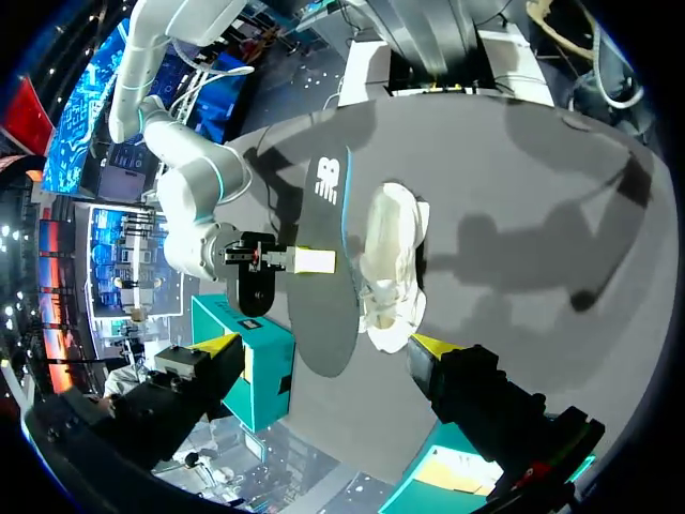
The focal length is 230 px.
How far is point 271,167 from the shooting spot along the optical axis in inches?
25.16

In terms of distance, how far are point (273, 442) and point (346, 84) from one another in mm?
3405

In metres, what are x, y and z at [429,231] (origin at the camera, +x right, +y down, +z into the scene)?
(0.172, -0.044, 0.385)

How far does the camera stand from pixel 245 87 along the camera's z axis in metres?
2.179

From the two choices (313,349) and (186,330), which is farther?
(186,330)

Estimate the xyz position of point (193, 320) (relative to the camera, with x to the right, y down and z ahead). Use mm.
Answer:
(-485, 220, 645)

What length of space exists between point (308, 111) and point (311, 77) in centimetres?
46.2

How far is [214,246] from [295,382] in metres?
0.452

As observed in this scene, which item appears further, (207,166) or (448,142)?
(448,142)

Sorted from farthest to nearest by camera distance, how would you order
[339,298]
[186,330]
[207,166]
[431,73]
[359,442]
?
[186,330] → [431,73] → [359,442] → [207,166] → [339,298]

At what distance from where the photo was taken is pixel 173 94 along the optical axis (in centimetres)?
145.7

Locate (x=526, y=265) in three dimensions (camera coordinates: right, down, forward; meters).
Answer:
(0.321, 0.015, 0.281)

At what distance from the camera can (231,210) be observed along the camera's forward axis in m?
0.755

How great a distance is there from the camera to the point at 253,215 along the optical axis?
2.216ft

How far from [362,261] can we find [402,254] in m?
0.057

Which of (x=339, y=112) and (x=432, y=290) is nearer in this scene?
(x=432, y=290)

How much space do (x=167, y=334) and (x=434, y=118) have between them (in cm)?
500.1

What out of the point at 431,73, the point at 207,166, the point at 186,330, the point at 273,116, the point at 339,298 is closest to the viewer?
the point at 339,298

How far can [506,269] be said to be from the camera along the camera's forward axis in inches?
11.87

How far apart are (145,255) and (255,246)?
4.539 meters

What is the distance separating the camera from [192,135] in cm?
34.5

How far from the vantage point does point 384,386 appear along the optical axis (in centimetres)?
41.5

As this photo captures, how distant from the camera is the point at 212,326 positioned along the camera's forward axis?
0.713 meters
